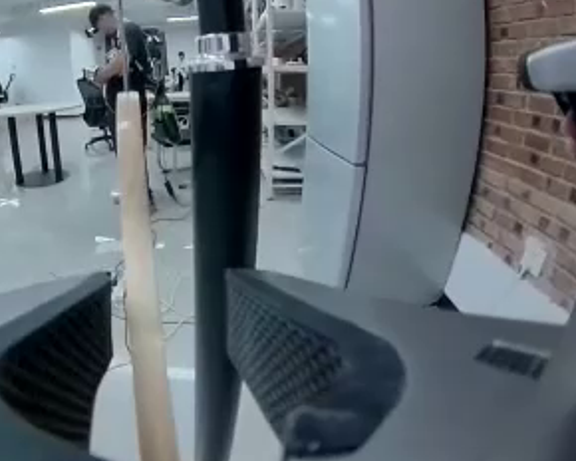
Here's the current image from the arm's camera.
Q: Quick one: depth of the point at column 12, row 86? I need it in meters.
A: 2.755
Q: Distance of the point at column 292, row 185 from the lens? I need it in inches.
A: 96.5
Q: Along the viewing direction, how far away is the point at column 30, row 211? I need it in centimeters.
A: 171.7
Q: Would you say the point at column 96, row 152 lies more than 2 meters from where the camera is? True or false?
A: true
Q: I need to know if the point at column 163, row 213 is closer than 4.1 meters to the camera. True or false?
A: true
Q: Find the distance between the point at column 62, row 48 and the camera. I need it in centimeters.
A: 283.7
